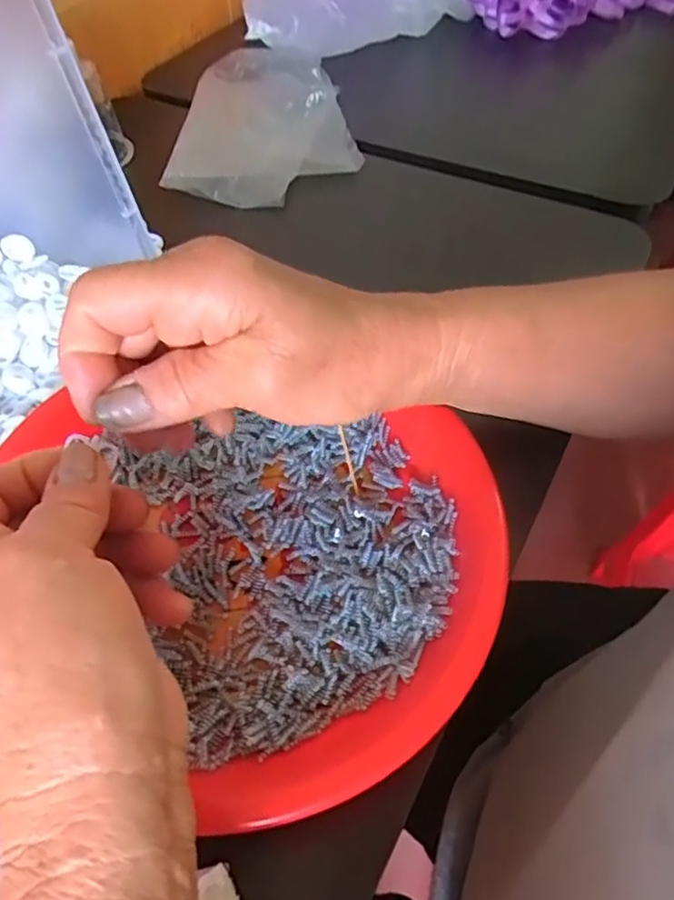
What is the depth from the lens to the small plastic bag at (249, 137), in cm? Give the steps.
Opposite edges: (167, 162), (364, 162)
True size parallel to the image plane: about 16.5 cm
Size in the image = 364 - 167 = 197 px
Focal length: about 630 px
Distance = focal length * true size / size in the image = 630 * 16.5 / 197 = 52.8 cm
